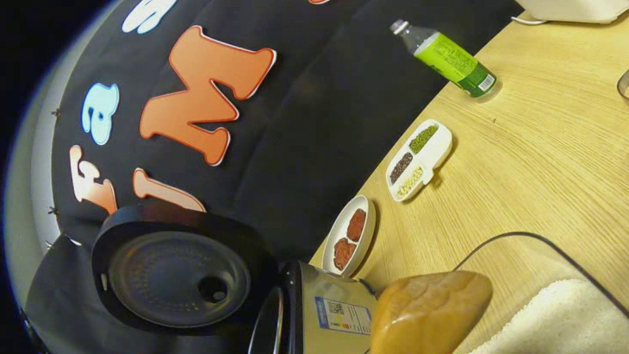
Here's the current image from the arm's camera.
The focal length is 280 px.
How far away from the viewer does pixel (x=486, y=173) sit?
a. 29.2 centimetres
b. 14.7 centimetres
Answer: a
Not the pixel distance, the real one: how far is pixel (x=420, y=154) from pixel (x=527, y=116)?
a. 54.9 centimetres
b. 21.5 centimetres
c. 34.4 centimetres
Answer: b
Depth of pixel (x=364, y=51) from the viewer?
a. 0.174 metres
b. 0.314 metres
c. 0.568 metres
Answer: c
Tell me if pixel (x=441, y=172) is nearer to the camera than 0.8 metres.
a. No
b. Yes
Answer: b
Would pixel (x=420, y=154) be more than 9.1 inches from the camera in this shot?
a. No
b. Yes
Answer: b
